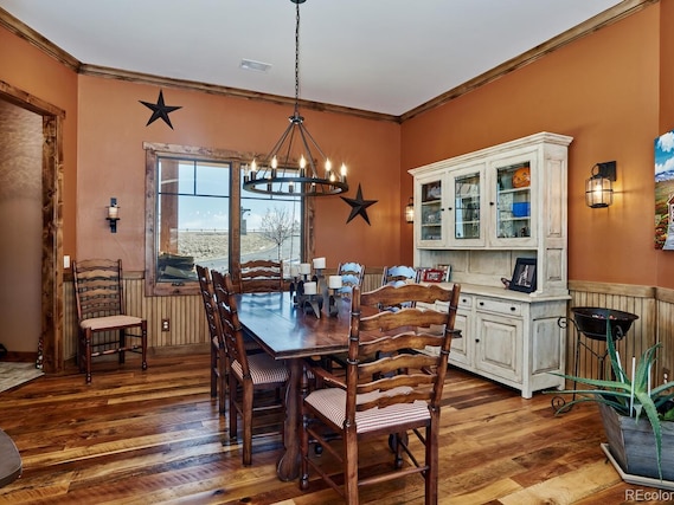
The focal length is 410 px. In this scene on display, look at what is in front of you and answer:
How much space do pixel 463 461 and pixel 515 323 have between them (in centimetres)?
149

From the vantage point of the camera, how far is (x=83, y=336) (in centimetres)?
382

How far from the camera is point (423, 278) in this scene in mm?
4866

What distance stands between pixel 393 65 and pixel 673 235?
2924mm

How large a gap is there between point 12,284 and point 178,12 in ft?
10.9

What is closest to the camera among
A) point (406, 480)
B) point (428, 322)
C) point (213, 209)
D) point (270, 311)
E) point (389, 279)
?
point (428, 322)

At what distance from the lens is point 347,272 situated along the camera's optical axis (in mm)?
3797

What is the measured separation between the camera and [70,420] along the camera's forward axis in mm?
2850

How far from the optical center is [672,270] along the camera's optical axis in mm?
2918

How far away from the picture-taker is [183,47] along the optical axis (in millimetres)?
3890

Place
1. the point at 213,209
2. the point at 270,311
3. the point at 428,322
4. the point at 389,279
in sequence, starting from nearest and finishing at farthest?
the point at 428,322, the point at 270,311, the point at 389,279, the point at 213,209

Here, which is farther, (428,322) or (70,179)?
(70,179)

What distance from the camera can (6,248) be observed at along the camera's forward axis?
13.8 ft

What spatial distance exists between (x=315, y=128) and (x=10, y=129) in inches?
134

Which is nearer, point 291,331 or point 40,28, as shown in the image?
point 291,331

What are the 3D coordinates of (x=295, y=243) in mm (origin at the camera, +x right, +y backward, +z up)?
(-554, -5354, 125)

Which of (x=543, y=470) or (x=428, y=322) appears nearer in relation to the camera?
(x=428, y=322)

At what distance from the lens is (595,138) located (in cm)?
350

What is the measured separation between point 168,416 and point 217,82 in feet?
12.1

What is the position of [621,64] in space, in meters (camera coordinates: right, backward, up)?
(2.25, -3.31, 1.50)

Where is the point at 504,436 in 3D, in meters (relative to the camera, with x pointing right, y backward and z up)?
(1.11, -2.76, -1.24)

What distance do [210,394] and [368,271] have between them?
3.02 metres

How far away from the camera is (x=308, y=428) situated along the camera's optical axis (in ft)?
6.88
